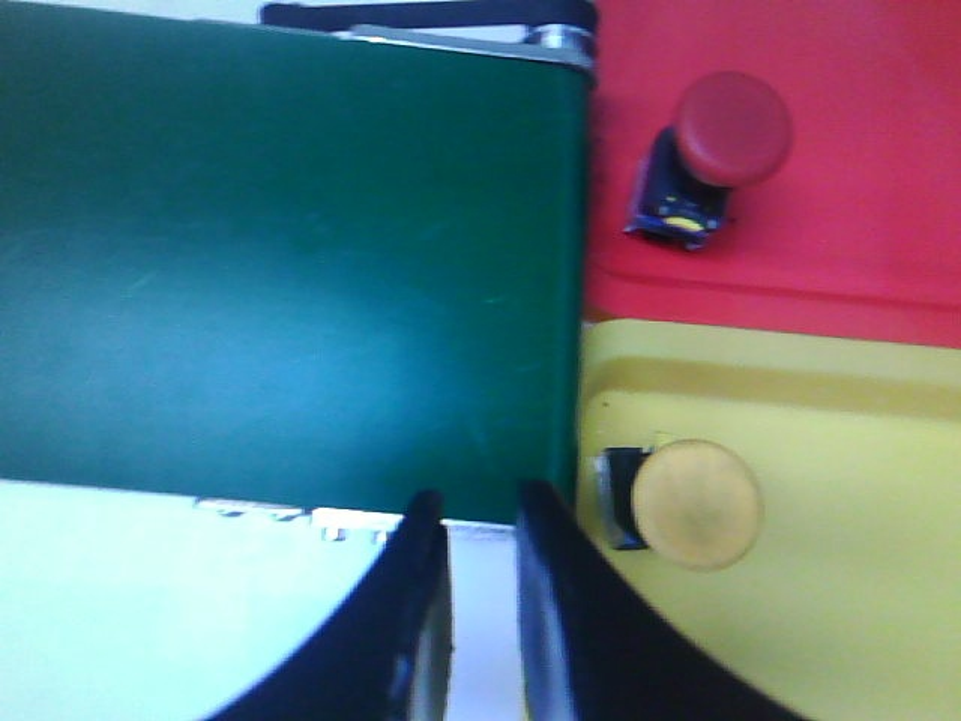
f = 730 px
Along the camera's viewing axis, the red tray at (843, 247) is 32.0 cm out.
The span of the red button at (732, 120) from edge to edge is 3.9 cm.
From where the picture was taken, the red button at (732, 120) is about 24.6 cm away.
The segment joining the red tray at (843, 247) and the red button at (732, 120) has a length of 10.9 cm.
